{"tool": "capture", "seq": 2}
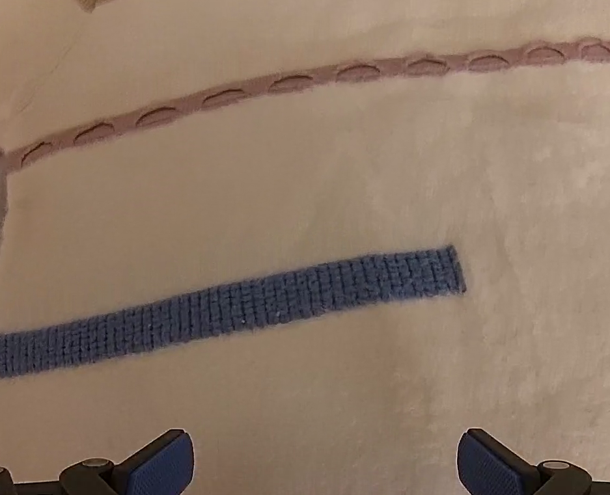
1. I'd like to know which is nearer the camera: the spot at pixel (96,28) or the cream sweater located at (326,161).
Should be the cream sweater located at (326,161).
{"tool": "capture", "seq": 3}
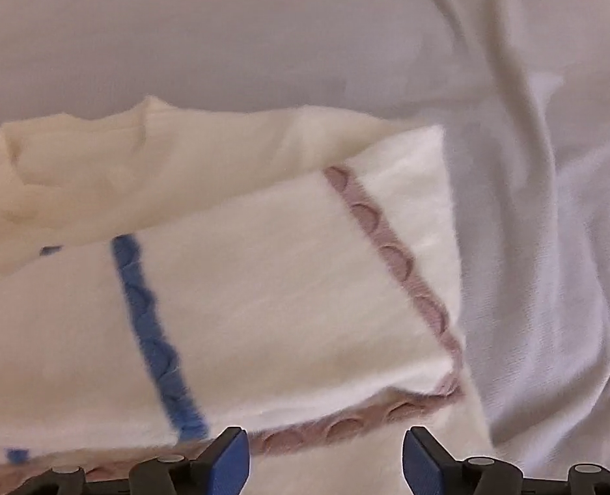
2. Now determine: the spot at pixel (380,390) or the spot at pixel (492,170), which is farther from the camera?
I think the spot at pixel (492,170).
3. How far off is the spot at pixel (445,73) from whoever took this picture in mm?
About 419 millimetres.
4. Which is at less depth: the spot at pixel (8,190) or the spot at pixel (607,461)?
The spot at pixel (607,461), it seems.
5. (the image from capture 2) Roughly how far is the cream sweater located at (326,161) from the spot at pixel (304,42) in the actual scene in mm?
They're about 75 millimetres apart.
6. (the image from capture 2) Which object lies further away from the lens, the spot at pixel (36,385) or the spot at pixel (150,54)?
The spot at pixel (150,54), I'd say.
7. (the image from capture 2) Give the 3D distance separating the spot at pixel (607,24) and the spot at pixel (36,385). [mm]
I'd say 349 millimetres.
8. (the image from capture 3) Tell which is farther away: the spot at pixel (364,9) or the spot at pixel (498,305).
The spot at pixel (364,9) is deeper.
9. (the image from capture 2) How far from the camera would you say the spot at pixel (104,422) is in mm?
I'd estimate 176 millimetres.
